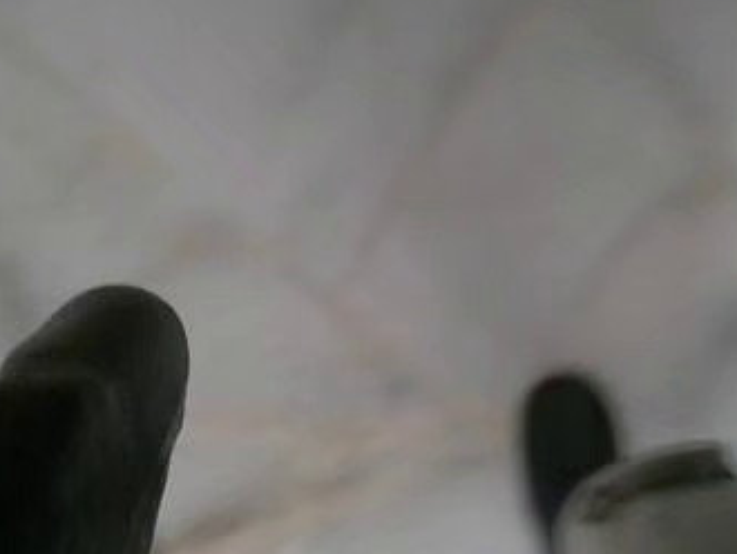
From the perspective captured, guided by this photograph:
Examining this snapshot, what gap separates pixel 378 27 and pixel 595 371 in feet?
0.869

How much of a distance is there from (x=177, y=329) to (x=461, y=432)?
50.8cm

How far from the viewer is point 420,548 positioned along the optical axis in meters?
0.599

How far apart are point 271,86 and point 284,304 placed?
0.144 metres

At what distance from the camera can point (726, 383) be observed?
583 millimetres

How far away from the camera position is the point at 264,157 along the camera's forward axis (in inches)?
23.73

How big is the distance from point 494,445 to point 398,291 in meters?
0.119

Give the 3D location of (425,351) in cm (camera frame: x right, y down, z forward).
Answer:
(3.8, 4.9, 59.6)

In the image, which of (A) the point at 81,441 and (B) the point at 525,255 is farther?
(B) the point at 525,255

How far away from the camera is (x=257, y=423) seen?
607 millimetres

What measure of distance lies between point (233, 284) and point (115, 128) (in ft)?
0.426

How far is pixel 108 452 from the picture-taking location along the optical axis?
78 mm

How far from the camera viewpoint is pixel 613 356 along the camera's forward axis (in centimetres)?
58.7

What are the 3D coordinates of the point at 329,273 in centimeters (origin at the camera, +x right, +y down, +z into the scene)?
(-2.5, -0.2, 60.1)

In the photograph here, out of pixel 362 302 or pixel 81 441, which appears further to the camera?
pixel 362 302

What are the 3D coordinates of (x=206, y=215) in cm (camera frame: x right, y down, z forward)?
(-10.6, -4.0, 60.7)

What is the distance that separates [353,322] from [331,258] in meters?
0.045

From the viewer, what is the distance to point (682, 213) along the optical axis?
58.3cm

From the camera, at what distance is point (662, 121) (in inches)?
22.92

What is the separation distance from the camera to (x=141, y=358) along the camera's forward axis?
9.1cm
